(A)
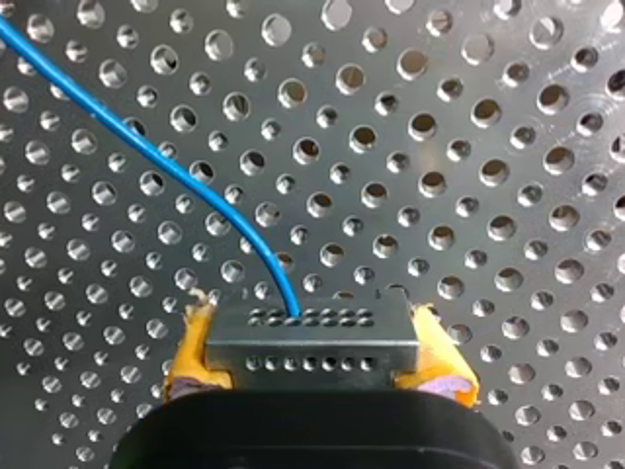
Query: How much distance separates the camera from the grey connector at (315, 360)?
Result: around 123 millimeters
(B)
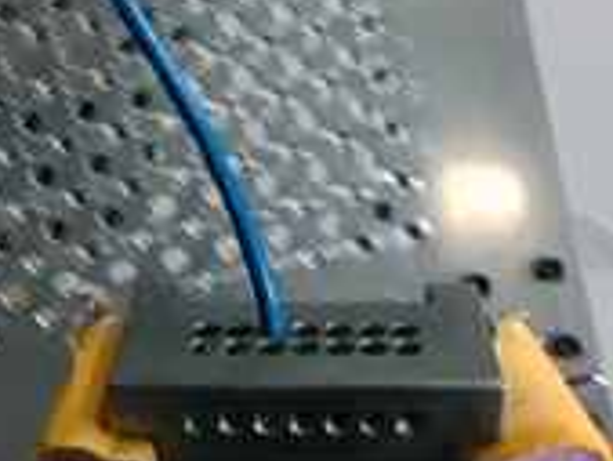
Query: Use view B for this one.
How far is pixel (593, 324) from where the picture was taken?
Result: around 423 millimeters
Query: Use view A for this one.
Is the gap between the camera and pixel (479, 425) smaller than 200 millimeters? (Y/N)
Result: Y
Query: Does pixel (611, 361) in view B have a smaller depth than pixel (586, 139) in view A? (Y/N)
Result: N
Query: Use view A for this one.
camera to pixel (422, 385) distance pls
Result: around 119 millimeters
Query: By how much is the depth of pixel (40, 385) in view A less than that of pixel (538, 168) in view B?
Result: 156 millimeters
